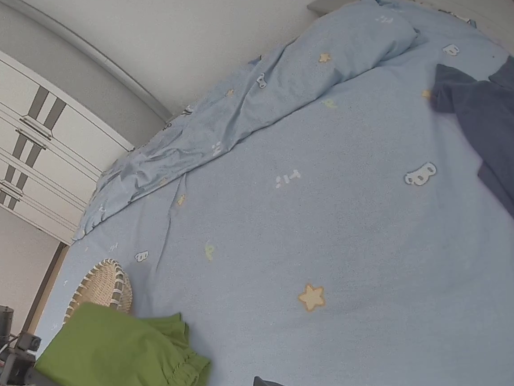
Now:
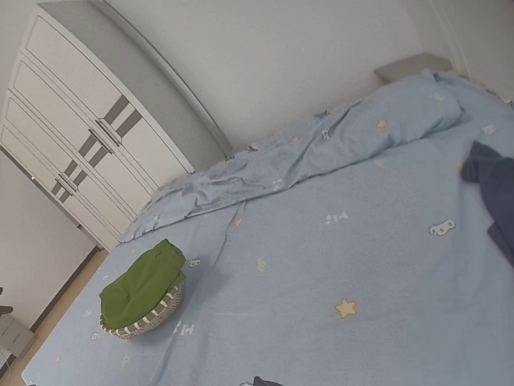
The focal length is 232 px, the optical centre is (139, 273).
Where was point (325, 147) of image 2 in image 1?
[263, 95]
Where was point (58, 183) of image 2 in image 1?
[2, 191]
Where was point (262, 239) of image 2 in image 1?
[208, 217]
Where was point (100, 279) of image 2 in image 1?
[62, 283]
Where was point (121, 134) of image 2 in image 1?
[49, 126]
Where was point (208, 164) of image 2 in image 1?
[147, 137]
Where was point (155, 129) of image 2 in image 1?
[83, 113]
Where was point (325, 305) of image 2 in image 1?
[287, 296]
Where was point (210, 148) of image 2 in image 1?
[148, 118]
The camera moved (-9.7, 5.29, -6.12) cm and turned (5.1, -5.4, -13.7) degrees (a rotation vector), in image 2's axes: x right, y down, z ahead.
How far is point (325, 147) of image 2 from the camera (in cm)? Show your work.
In image 1: (263, 95)
Lens distortion: too large to triangulate
Depth by eye ≈ 51.2 cm
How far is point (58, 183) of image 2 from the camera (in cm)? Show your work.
In image 1: (2, 191)
Lens distortion: too large to triangulate
Depth by eye ≈ 220.8 cm
